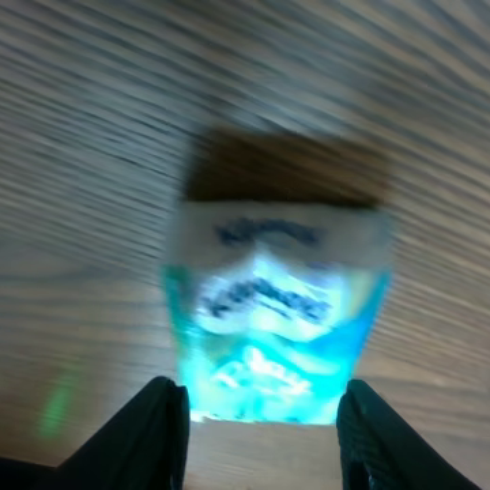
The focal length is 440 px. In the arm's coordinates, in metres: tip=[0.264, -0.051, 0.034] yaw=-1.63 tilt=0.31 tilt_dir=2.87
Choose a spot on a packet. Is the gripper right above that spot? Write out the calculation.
Packet: pixel (275, 272)
Going straight down, the gripper lands at: (254, 349)
Error right in the image ≈ 0.004 m
Error up in the image ≈ 0.023 m
Image right, in the arm's axes = (cos(yaw), sin(yaw)) = (cos(-1.63), sin(-1.63)) = (-0.059, -0.998)
Image up, in the arm's axes = (-sin(yaw), cos(yaw)) = (0.998, -0.059)
Move = error right × image right + error up × image up = 0.004 × (-0.059, -0.998) + 0.023 × (0.998, -0.059) = (0.023, -0.005) m
New position = tip + move = (0.264, -0.051) + (0.023, -0.005) = (0.287, -0.056) m
Distance to move = √(0.023² + (-0.005)²) = 0.024 m
Lined up (within 0.02 m)? 0.024 ≥ 0.02, so no
